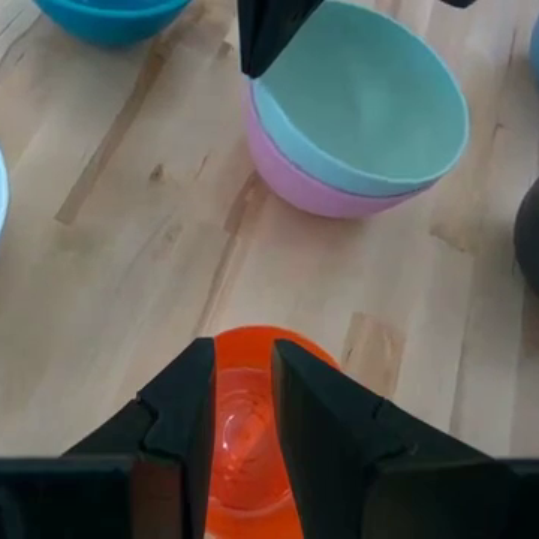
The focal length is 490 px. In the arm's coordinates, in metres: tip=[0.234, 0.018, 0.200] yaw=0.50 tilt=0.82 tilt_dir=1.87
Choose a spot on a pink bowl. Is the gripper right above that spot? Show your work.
Pink bowl: pixel (307, 178)
Going straight down, the gripper lands at: (145, 451)
Error right in the image ≈ 0.088 m
Error up in the image ≈ 0.161 m
Image right, in the arm's axes = (cos(yaw), sin(yaw)) = (cos(0.50), sin(0.50)) = (0.878, 0.479)
Image up, in the arm's axes = (-sin(yaw), cos(yaw)) = (-0.479, 0.878)
Move = error right * image right + error up * image up = 0.088 * (0.878, 0.479) + 0.161 * (-0.479, 0.878) = (0.000, 0.184) m
Target = tip + move = (0.234, 0.018) + (0.000, 0.184) = (0.234, 0.202) m
Distance to move = sqrt(0.000^2 + 0.184^2) = 0.184 m
Lined up (within 0.02 m)? 0.184 >= 0.02, so no
